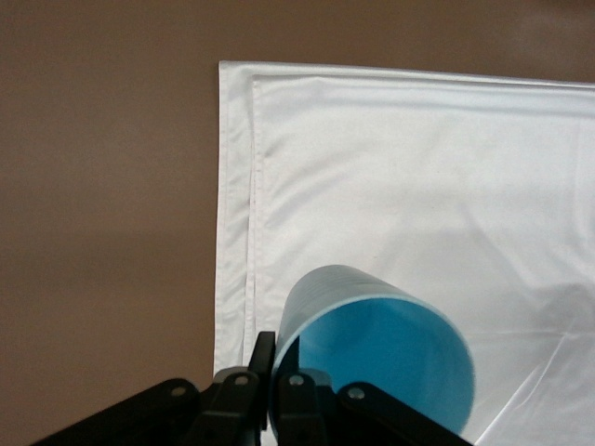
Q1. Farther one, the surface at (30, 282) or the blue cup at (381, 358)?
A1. The surface at (30, 282)

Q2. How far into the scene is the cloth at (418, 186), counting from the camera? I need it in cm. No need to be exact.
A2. Approximately 48 centimetres

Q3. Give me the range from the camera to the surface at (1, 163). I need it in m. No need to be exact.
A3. Approximately 0.45 metres

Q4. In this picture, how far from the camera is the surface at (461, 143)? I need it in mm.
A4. Approximately 477 millimetres

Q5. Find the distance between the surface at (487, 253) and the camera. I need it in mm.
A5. Approximately 500 millimetres

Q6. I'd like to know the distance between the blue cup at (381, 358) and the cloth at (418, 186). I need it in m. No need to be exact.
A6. Approximately 0.33 metres

